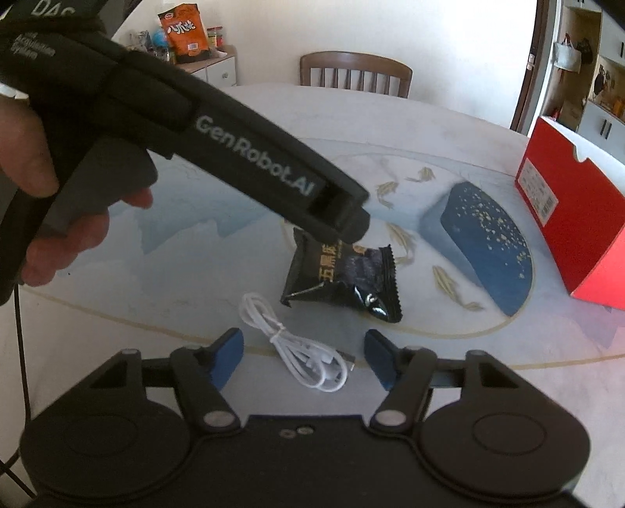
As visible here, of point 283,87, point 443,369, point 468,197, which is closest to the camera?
point 443,369

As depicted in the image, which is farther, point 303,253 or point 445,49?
point 445,49

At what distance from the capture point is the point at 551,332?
167mm

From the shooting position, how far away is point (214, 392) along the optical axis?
66 millimetres

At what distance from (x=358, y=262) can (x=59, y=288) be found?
24.7 centimetres

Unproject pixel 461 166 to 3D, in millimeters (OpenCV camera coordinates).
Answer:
(206, -134, 331)

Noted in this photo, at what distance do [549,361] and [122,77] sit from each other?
0.273 meters

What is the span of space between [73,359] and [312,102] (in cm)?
51.5

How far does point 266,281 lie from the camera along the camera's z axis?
0.198 meters

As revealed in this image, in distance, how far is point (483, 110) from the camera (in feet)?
3.297

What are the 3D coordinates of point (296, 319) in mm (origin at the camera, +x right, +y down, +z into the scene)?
(-6, 32, 179)

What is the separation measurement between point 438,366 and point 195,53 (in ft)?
3.983

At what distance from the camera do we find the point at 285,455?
45mm

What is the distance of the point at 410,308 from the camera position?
7.30 inches

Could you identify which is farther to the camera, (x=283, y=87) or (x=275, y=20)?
(x=275, y=20)

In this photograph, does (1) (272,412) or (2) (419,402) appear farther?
(1) (272,412)

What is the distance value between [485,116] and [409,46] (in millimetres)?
475

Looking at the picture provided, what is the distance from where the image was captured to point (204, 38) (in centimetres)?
79.0

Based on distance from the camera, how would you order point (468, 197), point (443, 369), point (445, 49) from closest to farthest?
point (443, 369)
point (468, 197)
point (445, 49)

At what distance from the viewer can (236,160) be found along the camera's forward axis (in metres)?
0.067

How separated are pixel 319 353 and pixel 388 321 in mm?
47

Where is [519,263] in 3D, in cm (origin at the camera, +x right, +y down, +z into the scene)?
(19.7, -0.4, 21.6)

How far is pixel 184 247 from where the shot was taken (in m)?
0.219
